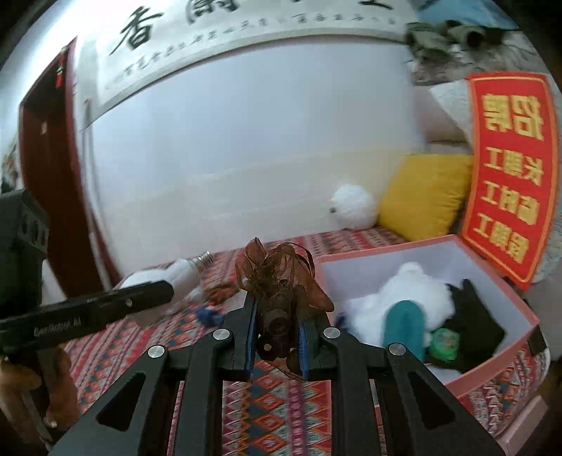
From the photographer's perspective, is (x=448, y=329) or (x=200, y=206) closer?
(x=448, y=329)

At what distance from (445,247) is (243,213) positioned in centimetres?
74.9

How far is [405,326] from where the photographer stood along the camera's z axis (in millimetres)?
260

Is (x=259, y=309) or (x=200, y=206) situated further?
(x=200, y=206)

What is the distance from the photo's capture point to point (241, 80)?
715mm

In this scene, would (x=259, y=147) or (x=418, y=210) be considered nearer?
(x=418, y=210)

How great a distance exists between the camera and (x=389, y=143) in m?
0.79

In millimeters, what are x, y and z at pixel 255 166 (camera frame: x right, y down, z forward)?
(-81, -286, 838)

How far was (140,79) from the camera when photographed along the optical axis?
2.210ft

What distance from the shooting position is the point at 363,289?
0.46 meters

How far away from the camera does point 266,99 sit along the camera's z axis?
744 millimetres

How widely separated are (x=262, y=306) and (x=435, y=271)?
1.735 feet

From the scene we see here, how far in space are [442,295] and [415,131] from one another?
2.716 feet

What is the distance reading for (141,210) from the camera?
89.9 centimetres

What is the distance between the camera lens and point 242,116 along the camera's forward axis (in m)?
0.77

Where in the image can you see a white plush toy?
(404,295)

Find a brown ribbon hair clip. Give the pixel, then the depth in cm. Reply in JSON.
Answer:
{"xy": [278, 281], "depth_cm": 11.1}

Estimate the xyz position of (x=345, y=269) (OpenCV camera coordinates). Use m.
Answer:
(0.149, 0.068, 0.444)
